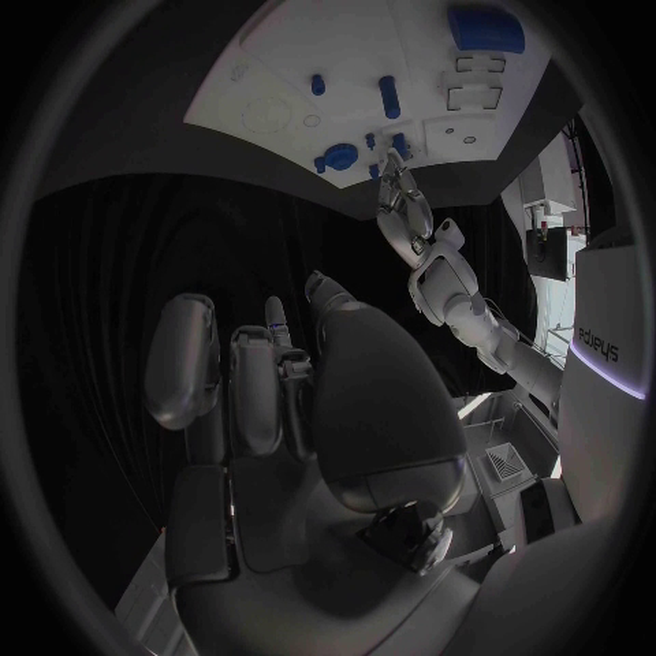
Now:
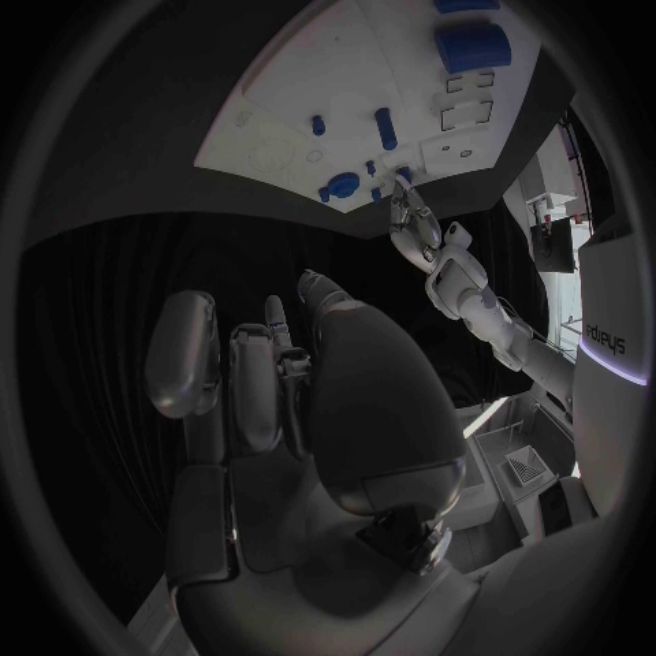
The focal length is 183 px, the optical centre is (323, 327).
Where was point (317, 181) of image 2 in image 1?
[314, 149]
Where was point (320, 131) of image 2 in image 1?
[319, 91]
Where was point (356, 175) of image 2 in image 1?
[354, 147]
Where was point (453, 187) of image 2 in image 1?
[452, 175]
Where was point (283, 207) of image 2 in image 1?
[276, 175]
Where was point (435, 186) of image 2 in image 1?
[434, 171]
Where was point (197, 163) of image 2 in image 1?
[187, 119]
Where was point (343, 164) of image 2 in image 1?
[342, 133]
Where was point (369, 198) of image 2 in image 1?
[367, 175]
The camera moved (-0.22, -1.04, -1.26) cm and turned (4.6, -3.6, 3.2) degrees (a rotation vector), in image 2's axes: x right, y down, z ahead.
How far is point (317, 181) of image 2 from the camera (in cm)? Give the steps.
Same point in image 1: (314, 149)
Lens distortion: too large to triangulate
Depth by eye ≈ 28.8 cm
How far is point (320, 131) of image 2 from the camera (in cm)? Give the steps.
Same point in image 1: (319, 91)
Lens distortion: too large to triangulate
Depth by eye ≈ 14.5 cm
